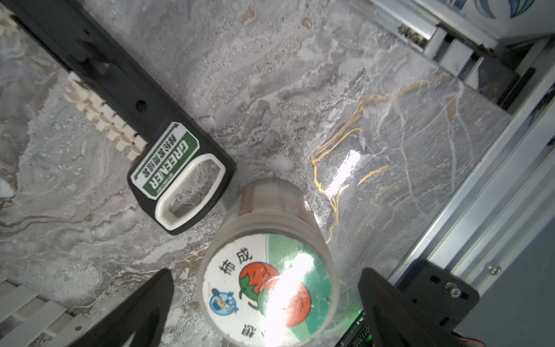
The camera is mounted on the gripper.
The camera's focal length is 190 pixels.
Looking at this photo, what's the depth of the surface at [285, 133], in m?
Roughly 0.187 meters.
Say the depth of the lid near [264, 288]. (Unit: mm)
Close to 114 millimeters.
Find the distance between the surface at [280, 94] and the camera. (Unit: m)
The camera is 0.180 meters from the surface at [280, 94].
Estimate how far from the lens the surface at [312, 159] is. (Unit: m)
0.190 meters from the camera.
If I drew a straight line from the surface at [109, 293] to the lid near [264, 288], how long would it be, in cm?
Looks like 23.1 centimeters.
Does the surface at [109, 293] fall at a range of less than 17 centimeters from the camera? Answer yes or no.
no
